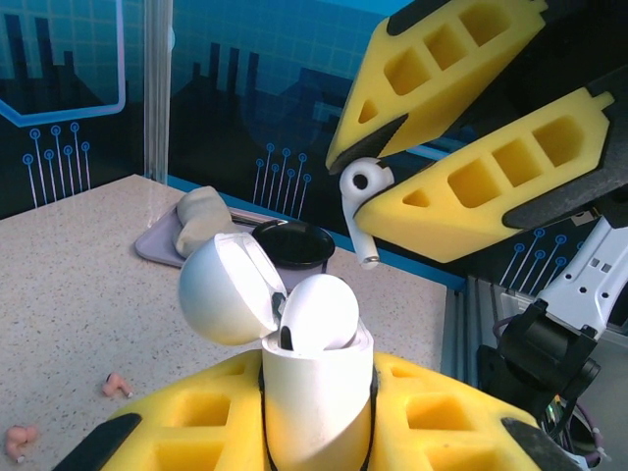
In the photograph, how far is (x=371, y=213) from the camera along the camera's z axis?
9.9cm

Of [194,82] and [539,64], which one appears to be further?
[194,82]

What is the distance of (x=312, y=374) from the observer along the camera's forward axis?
0.069 meters

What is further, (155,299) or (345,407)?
(155,299)

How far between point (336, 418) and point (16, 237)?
67.7 cm

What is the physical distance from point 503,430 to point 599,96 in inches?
3.19

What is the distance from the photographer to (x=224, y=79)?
770 millimetres

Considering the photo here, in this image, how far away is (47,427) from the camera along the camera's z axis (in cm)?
34.4

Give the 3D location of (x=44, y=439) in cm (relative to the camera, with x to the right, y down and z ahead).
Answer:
(-23.8, 18.1, 33.5)

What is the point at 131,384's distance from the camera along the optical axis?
1.309ft

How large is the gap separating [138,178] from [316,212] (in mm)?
400

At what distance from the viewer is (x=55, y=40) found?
1.971ft

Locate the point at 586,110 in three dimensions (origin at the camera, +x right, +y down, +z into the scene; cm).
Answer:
(6.6, -3.0, 9.1)

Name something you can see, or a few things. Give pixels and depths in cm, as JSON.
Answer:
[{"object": "white charging case", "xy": [316, 392], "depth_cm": 6.9}]

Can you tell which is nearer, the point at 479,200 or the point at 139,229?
the point at 479,200

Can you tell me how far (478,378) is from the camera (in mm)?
508

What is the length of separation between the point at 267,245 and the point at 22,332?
0.354m

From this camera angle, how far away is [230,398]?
0.071 meters
